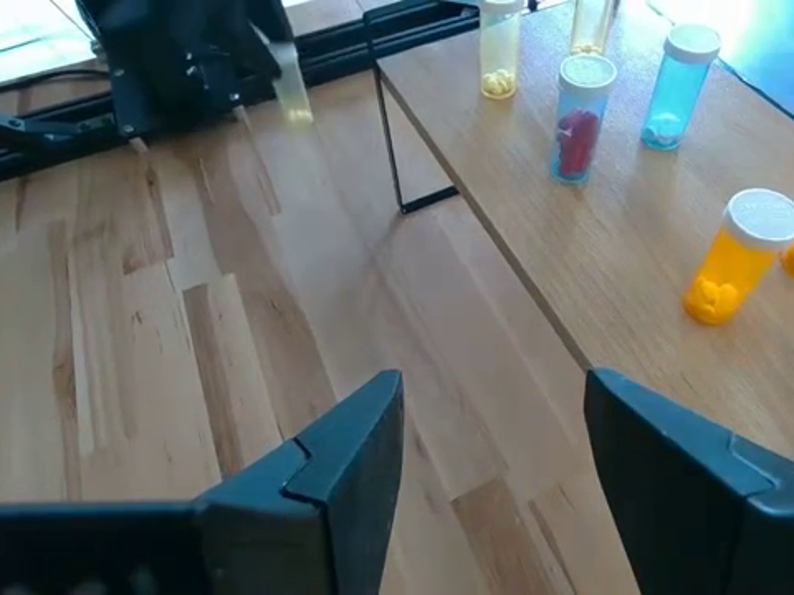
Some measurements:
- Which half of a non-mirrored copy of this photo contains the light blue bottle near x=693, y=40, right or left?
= right
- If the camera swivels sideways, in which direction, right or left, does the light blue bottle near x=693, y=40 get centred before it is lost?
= right
